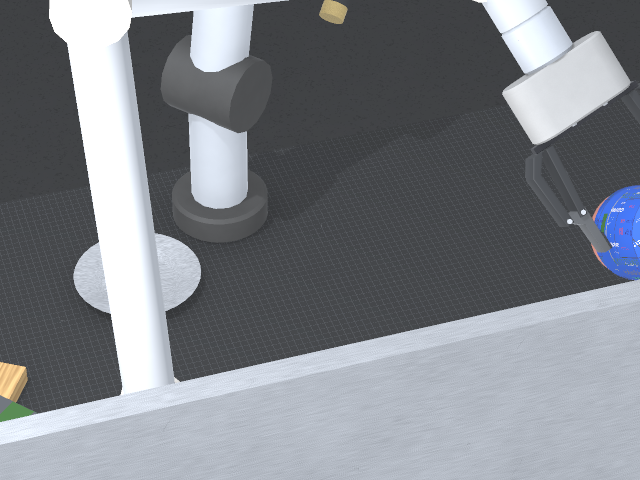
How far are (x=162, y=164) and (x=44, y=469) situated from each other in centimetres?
204.9

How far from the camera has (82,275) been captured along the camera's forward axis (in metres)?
2.103

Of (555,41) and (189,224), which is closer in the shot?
(555,41)

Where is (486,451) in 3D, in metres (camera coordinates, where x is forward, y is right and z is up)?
(1.385, 0.123, -0.156)

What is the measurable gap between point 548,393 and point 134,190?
0.415 meters

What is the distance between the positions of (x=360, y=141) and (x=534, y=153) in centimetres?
67.1

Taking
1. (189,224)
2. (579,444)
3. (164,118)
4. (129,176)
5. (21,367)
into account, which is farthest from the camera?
(164,118)

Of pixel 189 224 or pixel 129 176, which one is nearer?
pixel 129 176

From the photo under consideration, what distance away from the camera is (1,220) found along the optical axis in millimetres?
2193

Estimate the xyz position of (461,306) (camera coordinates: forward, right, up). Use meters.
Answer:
(2.091, 0.157, -0.074)

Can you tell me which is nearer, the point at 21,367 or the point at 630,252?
the point at 630,252

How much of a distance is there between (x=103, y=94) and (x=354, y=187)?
77.5 centimetres

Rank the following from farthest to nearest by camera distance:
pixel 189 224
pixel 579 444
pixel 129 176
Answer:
pixel 189 224
pixel 129 176
pixel 579 444

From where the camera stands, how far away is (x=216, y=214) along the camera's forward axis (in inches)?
84.73

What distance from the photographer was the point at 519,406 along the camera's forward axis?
4.476 feet

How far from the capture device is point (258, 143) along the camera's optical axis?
3.323m

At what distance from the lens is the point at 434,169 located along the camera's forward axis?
2276 millimetres

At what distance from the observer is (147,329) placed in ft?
5.509

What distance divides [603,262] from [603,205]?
5.2 centimetres

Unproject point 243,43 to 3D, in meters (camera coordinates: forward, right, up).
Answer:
(2.036, -0.083, 0.213)

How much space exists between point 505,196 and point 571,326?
3.018 ft

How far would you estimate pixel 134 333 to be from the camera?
168.0 centimetres

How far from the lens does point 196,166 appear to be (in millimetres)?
2134
